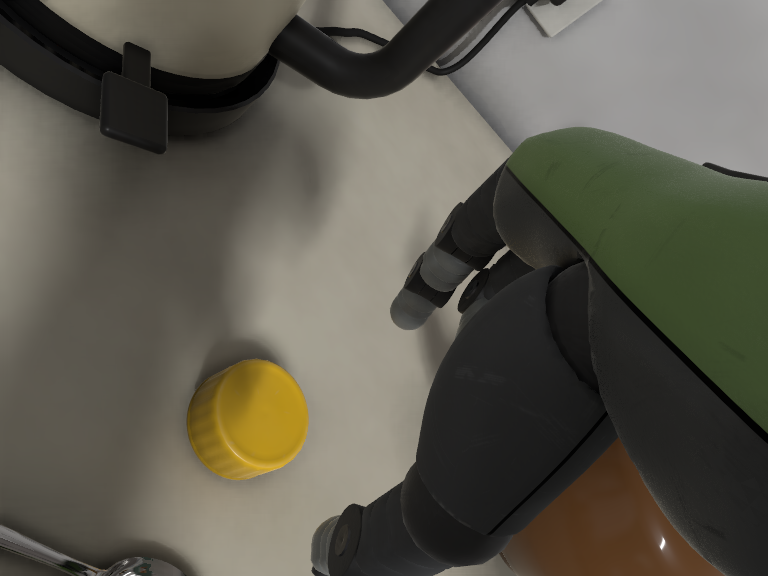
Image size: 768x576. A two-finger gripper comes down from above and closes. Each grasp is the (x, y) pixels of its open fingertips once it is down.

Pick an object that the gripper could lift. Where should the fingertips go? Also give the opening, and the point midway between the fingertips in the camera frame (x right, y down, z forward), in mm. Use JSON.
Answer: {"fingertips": [[212, 348], [270, 498]], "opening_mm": 69, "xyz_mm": [-61, 58, 255]}

